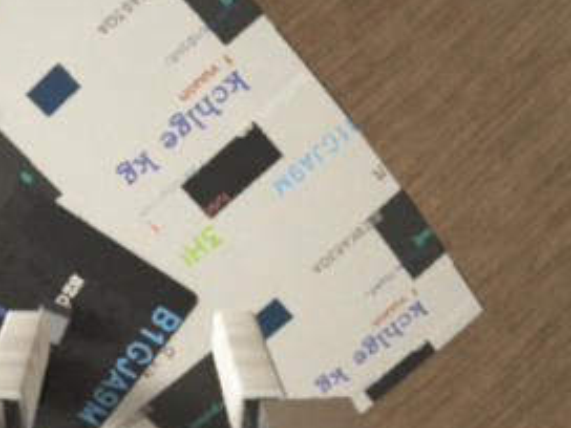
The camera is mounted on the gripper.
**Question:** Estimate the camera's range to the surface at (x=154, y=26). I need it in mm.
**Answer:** 428 millimeters.

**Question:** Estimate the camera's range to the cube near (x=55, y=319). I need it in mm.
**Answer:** 438 millimeters.

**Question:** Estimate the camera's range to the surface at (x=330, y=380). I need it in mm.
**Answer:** 532 millimeters.

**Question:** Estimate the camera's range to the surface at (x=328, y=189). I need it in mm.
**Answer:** 489 millimeters.

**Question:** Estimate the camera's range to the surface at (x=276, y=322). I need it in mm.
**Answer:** 506 millimeters.

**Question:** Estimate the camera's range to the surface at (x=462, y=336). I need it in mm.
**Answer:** 1462 millimeters.

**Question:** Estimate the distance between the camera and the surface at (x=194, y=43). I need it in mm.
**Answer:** 438 millimeters.

